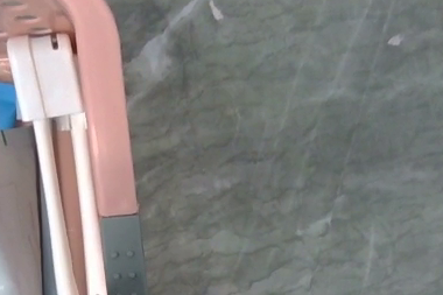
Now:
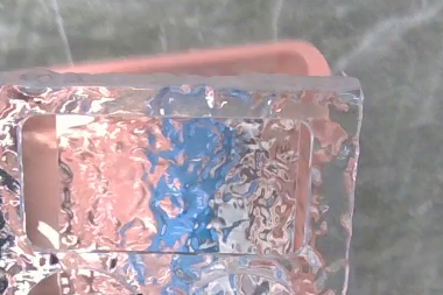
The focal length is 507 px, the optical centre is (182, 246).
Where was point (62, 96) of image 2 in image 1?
moved
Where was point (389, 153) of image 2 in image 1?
[276, 141]
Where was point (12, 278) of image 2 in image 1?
moved
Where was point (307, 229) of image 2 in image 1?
moved
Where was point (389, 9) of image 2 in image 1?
out of view
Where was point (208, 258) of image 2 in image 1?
out of view
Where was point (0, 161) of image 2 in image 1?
moved
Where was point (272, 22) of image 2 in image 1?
out of view
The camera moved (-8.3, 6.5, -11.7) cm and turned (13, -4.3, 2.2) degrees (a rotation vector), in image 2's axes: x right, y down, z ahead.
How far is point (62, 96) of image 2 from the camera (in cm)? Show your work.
In image 1: it moved, so can't triangulate
Depth by eye ≈ 13.1 cm
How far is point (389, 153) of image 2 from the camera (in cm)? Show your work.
In image 1: (276, 141)
Lens distortion: small
Corrected for the turn = (276, 141) rotated by (-13, 4.3, -2.2) degrees = (312, 253)
Parallax in y = 253 − 153 = 100 px
Pixels from centre = 253 − 246 = 7 px
Depth = (focal length × move down − pixels from centre × move ahead) ÷ parallax = (507 × 6.5 − 7 × (-11.7)) ÷ 100 = (3295.5 − (-81.9)) ÷ 100 = 3377.4 ÷ 100 = 33.8 cm
